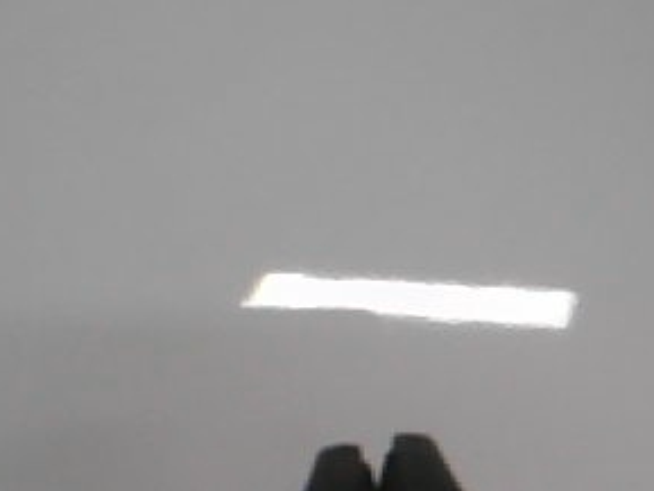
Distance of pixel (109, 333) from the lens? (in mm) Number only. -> 198
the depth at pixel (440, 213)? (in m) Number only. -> 0.202
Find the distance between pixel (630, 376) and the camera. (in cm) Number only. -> 20.1
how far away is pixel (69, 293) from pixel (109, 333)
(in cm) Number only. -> 1.0
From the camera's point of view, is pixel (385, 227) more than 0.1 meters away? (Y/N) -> Y
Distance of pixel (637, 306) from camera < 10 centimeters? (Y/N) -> N
